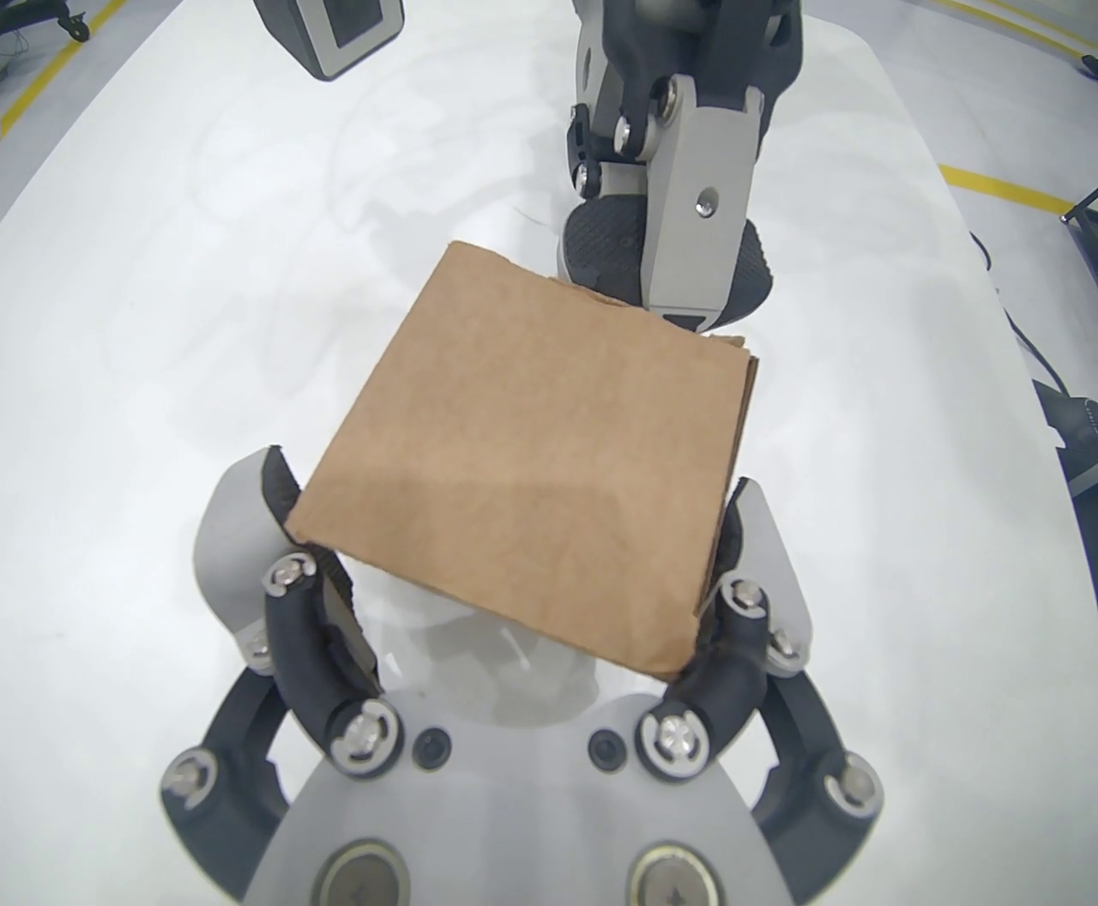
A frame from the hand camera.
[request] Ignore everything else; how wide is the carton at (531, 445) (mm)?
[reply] ~84 mm.
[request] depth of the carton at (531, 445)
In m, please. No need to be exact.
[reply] ~0.09 m.
